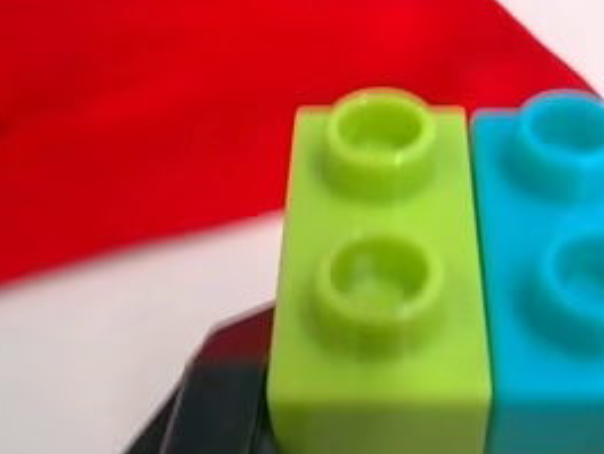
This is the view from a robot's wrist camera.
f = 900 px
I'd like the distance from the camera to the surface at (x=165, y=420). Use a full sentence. The camera is separated from the surface at (x=165, y=420) by 0.070 m.
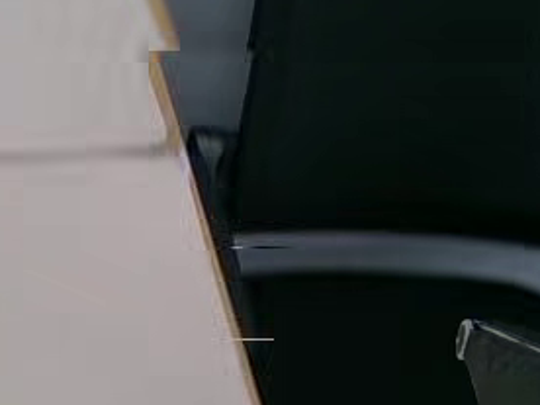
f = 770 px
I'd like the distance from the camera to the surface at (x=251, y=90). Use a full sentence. The camera is separated from the surface at (x=251, y=90) by 0.670 m.
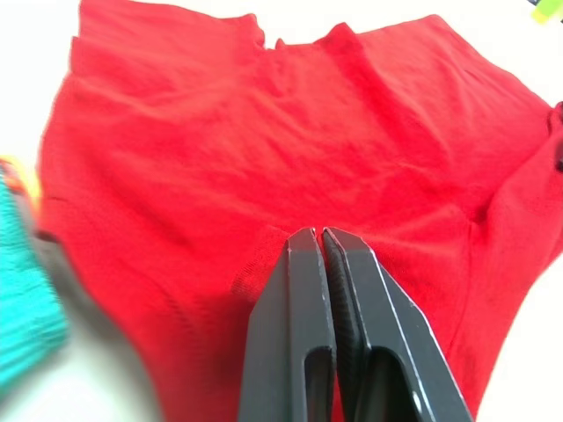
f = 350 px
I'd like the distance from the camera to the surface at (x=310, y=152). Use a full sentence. The camera is separated from the surface at (x=310, y=152) by 0.176 m.
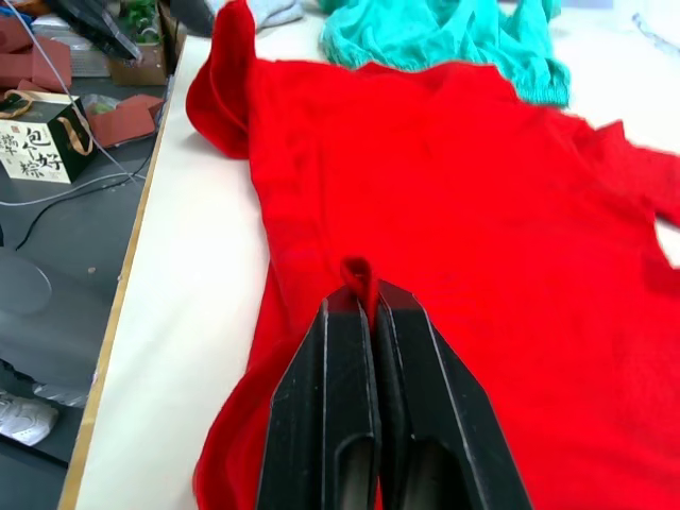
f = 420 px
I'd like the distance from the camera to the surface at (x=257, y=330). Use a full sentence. The camera is separated from the surface at (x=257, y=330) by 0.187 m.
